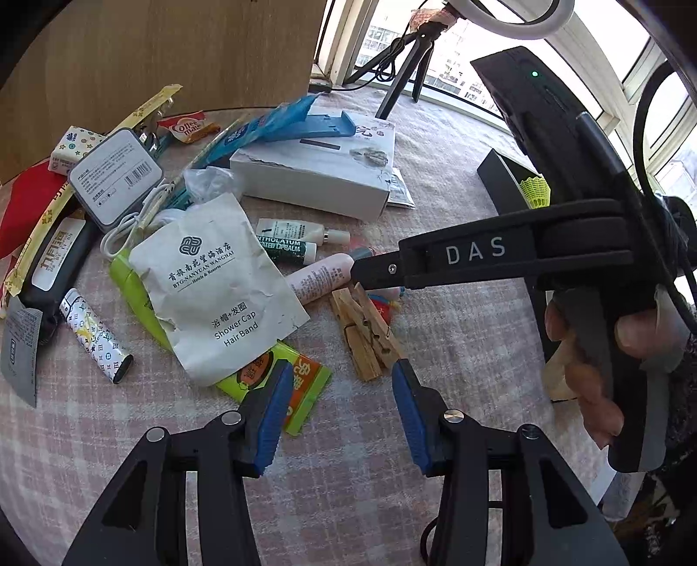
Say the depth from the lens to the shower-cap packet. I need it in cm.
13.2
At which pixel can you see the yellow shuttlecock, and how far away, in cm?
(535, 189), 29.1 centimetres
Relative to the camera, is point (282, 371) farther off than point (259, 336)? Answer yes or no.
no
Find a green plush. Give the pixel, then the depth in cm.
no green plush in this image
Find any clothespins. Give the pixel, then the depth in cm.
(363, 335), 16.0 centimetres
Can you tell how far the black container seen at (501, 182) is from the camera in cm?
27.9
